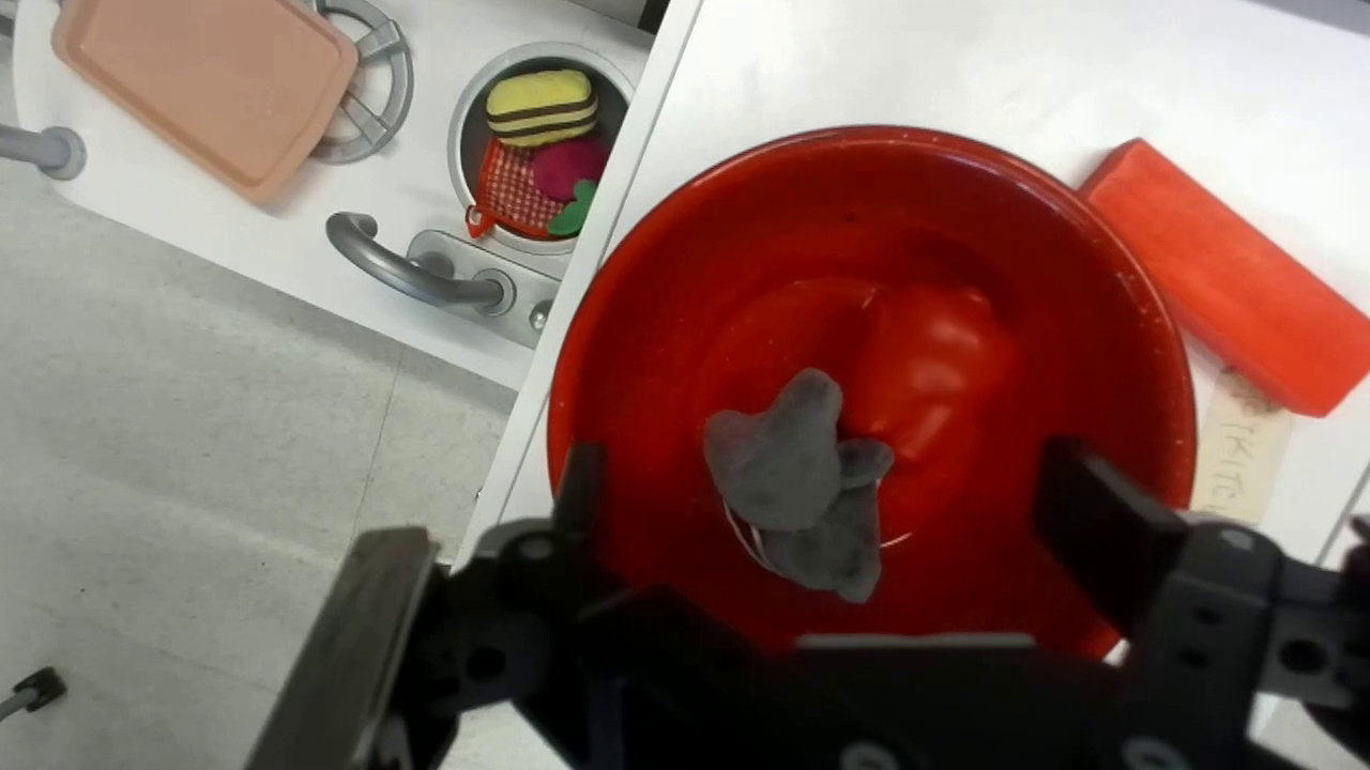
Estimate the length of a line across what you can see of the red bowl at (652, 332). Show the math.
Real size ≈ 15.2 cm
Opposite edges: (557, 373), (1190, 400)
Size in the image = √((1190 - 557)² + (400 - 373)²) = 634 px
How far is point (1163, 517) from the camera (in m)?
0.126
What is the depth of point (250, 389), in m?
1.176
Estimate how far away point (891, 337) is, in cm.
22.3
